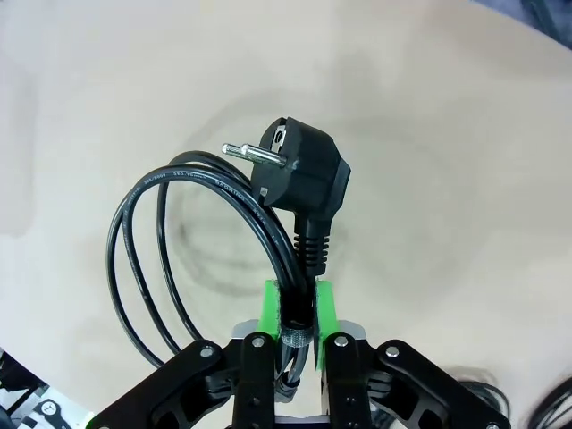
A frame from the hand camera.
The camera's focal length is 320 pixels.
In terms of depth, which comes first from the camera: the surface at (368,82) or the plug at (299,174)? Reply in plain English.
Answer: Between the surface at (368,82) and the plug at (299,174), the lens is nearest to the plug at (299,174).
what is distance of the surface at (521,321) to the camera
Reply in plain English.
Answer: Looking through the camera, the surface at (521,321) is about 221 millimetres away.
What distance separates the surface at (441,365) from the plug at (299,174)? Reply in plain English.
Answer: The actual distance between the surface at (441,365) and the plug at (299,174) is close to 237 millimetres.
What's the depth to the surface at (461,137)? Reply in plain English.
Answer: The surface at (461,137) sits 193 millimetres from the camera.
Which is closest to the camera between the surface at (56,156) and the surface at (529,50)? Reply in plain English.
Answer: When the surface at (56,156) and the surface at (529,50) are compared by distance to the camera, the closer is the surface at (529,50).
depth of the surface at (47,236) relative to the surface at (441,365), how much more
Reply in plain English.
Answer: The depth of the surface at (47,236) minus the depth of the surface at (441,365) comes out to 42 millimetres.
